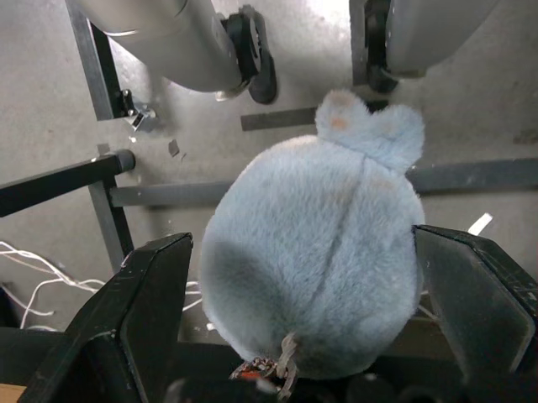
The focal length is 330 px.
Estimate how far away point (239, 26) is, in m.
0.427
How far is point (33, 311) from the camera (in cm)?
109.8
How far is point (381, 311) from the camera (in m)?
0.097
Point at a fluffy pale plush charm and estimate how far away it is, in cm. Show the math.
Position in the image: (308, 259)
Edges: (206, 230), (412, 238)
Apparent size = √((412 - 206)² + (238 - 230)²) = 206 px
Real size ≈ 6.5 cm
Depth = focal length · real size / apparent size = 330 · 6.5 / 206 = 10.4 cm
